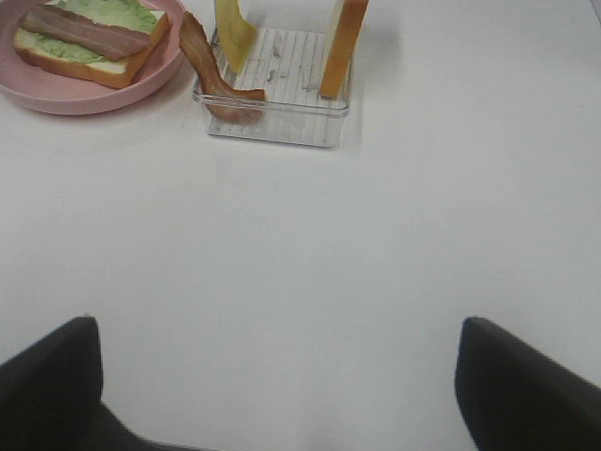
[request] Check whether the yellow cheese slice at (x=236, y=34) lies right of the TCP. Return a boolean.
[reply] false
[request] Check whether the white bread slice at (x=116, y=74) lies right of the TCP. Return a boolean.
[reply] false
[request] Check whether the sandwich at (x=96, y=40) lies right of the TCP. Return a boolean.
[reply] false
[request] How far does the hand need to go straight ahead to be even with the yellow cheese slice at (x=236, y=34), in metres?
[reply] 0.428 metres
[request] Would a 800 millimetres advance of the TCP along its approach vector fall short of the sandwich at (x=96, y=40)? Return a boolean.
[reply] false
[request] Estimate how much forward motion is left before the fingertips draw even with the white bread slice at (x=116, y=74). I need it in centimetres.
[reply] 37.7 centimetres
